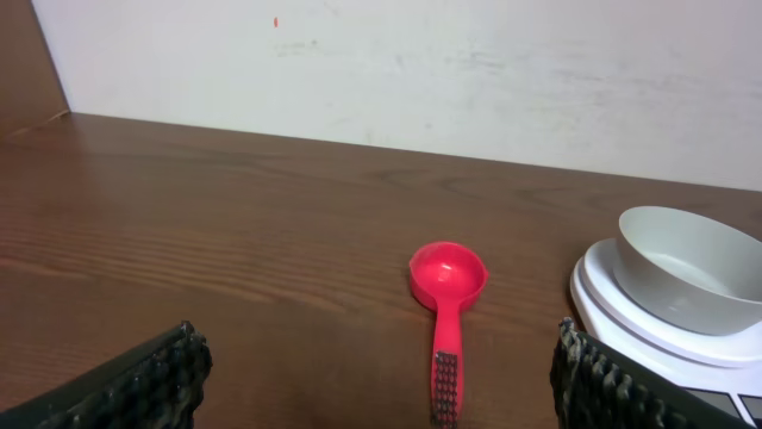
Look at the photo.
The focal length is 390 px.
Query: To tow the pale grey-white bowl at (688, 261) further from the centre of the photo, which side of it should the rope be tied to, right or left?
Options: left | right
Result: right
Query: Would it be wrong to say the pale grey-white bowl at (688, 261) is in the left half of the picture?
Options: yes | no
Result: yes
